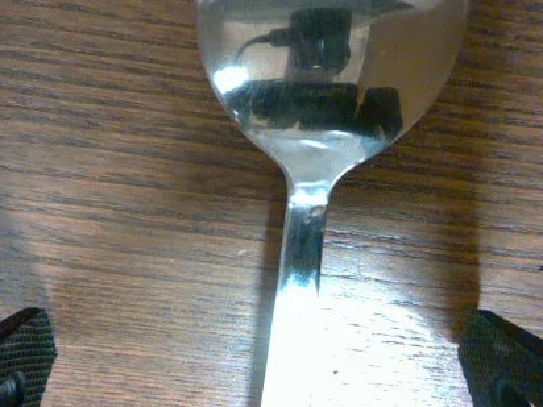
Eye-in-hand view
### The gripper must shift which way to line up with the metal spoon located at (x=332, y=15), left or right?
Right, no doubt.

